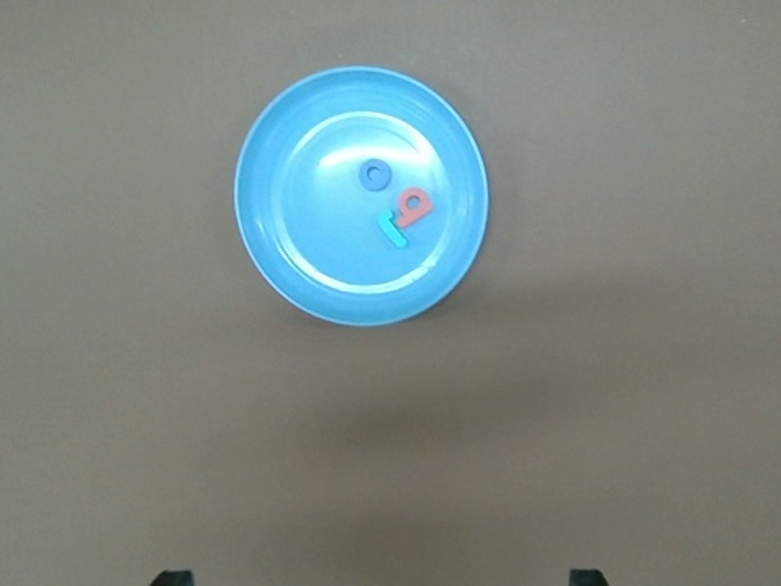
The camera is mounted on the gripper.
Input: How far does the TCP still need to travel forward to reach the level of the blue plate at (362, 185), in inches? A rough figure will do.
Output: 14 in
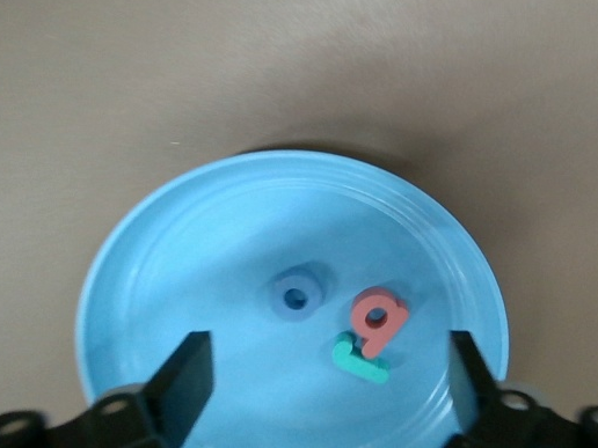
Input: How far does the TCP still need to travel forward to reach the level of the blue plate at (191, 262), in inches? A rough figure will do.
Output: 2 in
